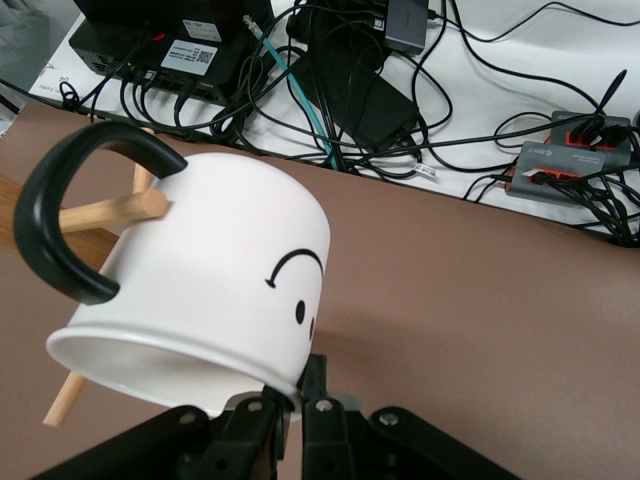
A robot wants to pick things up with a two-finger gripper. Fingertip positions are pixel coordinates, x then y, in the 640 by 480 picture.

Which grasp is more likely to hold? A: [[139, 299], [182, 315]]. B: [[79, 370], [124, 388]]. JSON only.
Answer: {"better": "B", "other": "misses"}

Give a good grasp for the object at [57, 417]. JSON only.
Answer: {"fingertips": [[60, 383], [127, 413]]}

